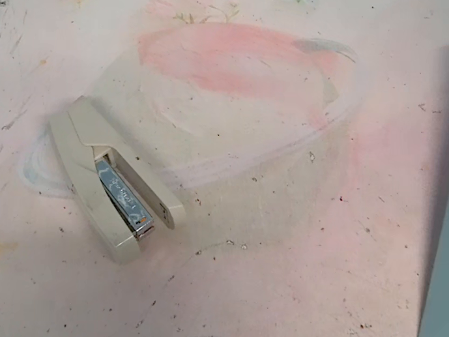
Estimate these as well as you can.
In the robot's view, is the pale stapler wider than 3.1 cm? Yes or no?

yes

Right or left: which way would the pale stapler need to move to be horizontally centred in the frame?

right

